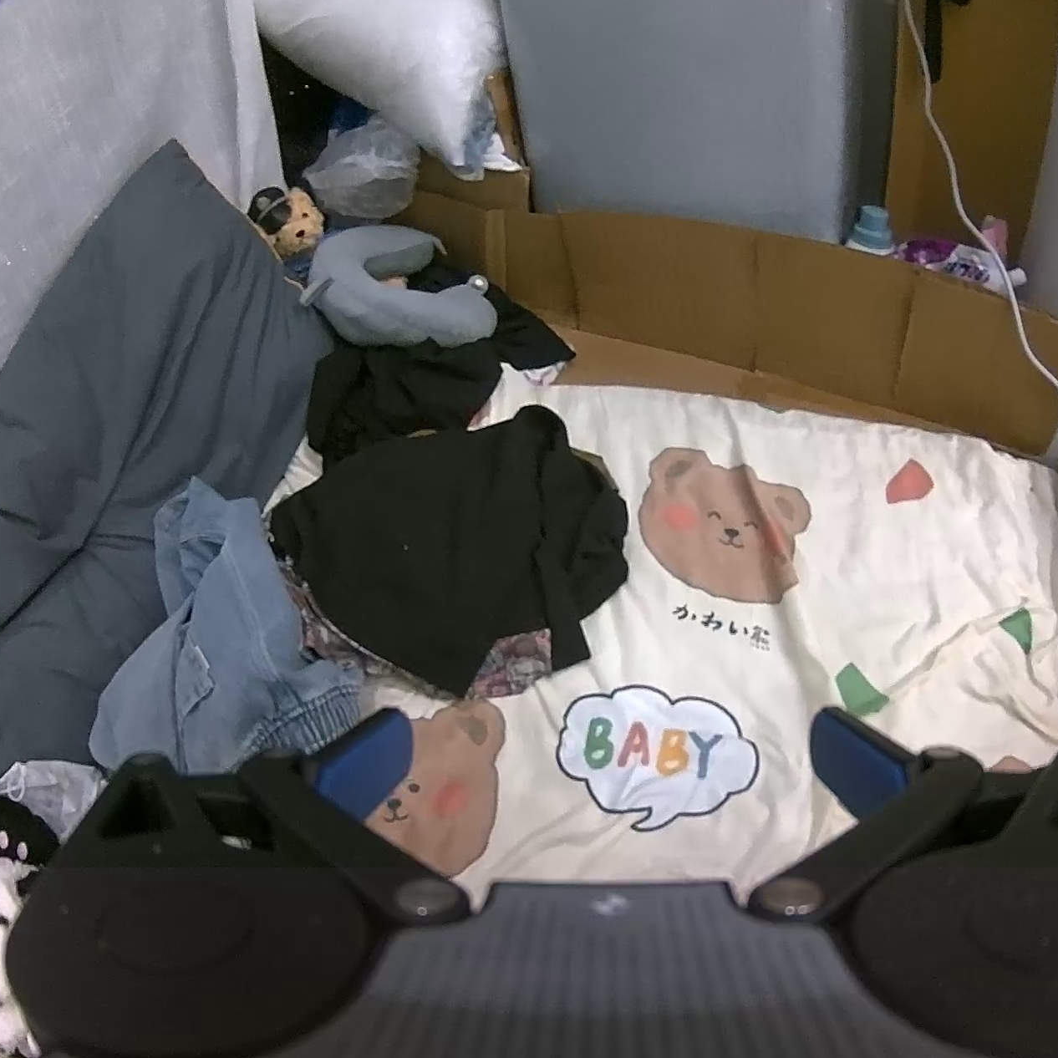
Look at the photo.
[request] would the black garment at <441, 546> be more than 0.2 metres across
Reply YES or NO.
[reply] YES
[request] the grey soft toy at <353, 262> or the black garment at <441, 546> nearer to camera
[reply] black garment
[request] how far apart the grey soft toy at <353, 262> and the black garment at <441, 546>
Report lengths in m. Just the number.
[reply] 0.49
